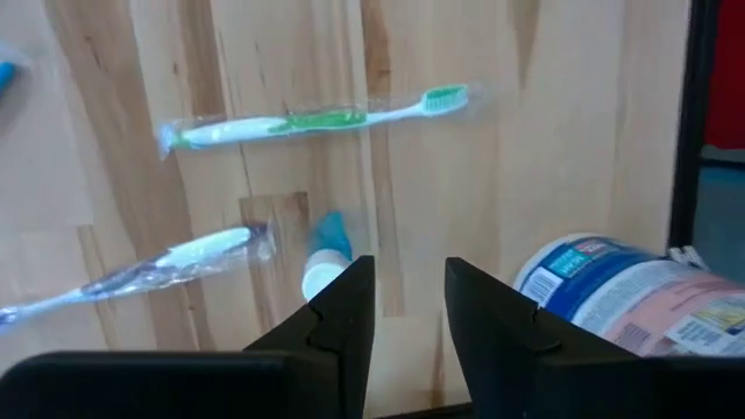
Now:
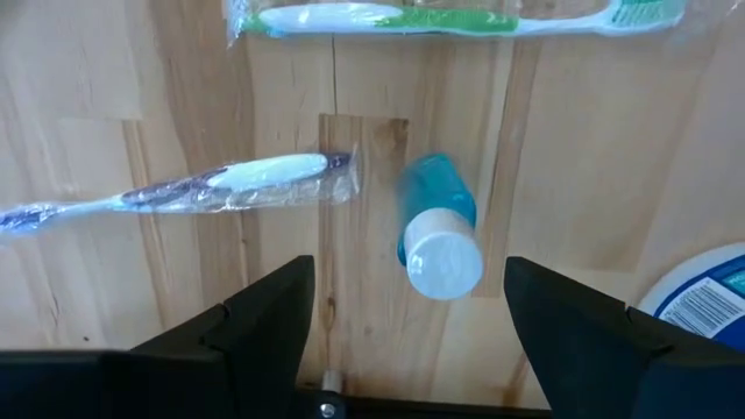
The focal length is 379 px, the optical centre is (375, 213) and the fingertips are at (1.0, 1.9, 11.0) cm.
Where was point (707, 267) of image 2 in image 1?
[540, 258]
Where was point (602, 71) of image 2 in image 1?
[432, 138]
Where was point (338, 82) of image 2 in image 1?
[249, 172]
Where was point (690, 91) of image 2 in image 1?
[491, 143]
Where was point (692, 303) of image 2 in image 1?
[532, 287]
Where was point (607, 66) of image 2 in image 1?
[434, 135]
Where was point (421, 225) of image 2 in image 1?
[310, 264]
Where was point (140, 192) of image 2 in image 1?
[96, 282]
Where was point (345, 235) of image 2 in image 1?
[273, 288]
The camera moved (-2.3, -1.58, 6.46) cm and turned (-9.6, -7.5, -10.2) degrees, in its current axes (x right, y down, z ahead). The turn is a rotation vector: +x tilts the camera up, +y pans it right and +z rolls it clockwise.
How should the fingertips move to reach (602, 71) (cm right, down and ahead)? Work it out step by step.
Same point in image 1: (432, 138)
Lens distortion: small
With the camera's turn undone = (432, 138) rotated by (9.6, 7.5, 10.2) degrees = (507, 83)
Disparity in x = 507 - 602 = -95 px
Pixels from centre = 507 - 375 = 132 px
Depth = (focal length · move right - pixels from centre · move ahead) / disparity = (379 · (-2.3) - 132 · 6.46) / (-95) = (-871.7 - 852.72) / (-95) = -1724.42 / (-95) = 18.2 cm
Right of the camera ≈ 11.1 cm
Down from the camera ≈ -6.9 cm
From the fingertips = (right, down, depth) - fingertips = (11.1, -6.9, 18.2) - (1.0, 1.9, 11.0) = (10.1, -8.8, 7.2) cm
Would the fingertips close on that exact spot? no
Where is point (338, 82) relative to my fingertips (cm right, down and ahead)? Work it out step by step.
Same point in image 1: (249, 172)
Lens distortion: small
With the camera's turn undone = (249, 172) rotated by (9.6, 7.5, 10.2) degrees = (313, 91)
Disparity in x = 313 - 338 = -25 px
Pixels from centre = 313 - 375 = -62 px
Depth = (focal length · move right - pixels from centre · move ahead) / disparity = (379 · (-2.3) - (-62) · 6.46) / (-25) = (-871.7 - (-400.52)) / (-25) = -471.18 / (-25) = 18.8 cm
Right of the camera = (x - centre x) · depth / focal length = (338 - 375) · 18.8 / 379 = -1.8 cm
Down from the camera = (y - centre y) · depth / focal length = (82 - 213) · 18.8 / 379 = -6.5 cm
From the fingertips = (right, down, depth) - fingertips = (-1.8, -6.5, 18.8) - (1.0, 1.9, 11.0) = (-2.8, -8.4, 7.8) cm
Would the fingertips close on that exact spot? no
